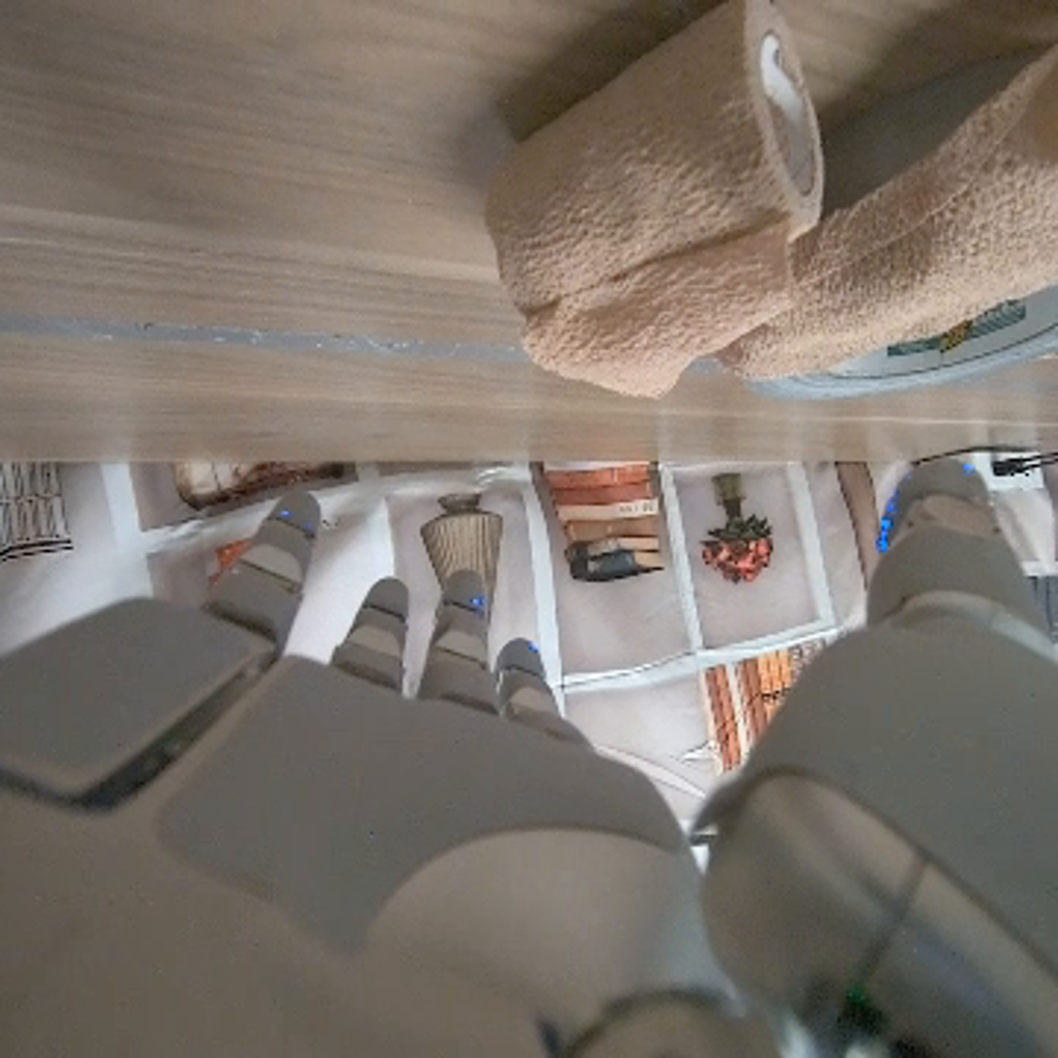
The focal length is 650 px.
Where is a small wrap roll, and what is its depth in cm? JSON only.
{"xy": [656, 192], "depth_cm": 14.9}
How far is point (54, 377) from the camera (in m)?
0.326
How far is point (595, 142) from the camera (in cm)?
15.4
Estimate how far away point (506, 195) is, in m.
0.170
